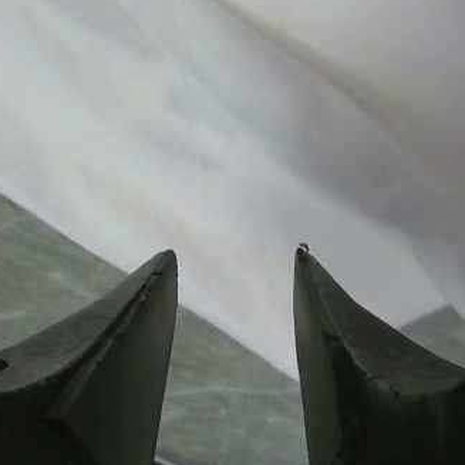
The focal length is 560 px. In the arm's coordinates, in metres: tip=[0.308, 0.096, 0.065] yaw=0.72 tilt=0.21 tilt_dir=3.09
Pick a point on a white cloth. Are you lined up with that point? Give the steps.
White cloth: pixel (417, 70)
Going straight down, the gripper lands at: (263, 145)
Offset right in the image: about 0.045 m
Offset up in the image: about 0.032 m
Image right, in the arm's axes = (cos(yaw), sin(yaw)) = (cos(0.72), sin(0.72)) = (0.752, 0.659)
Image up, in the arm's axes = (-sin(yaw), cos(yaw)) = (-0.659, 0.752)
Move = offset right * image right + offset up * image up = 0.045 * (0.752, 0.659) + 0.032 * (-0.659, 0.752) = (0.013, 0.054) m
Goal = tip + move = (0.308, 0.096) + (0.013, 0.054) = (0.321, 0.150) m
Distance to move = sqrt(0.013^2 + 0.054^2) = 0.056 m
Lined up (within 0.02 m)? 0.056 >= 0.02, so no
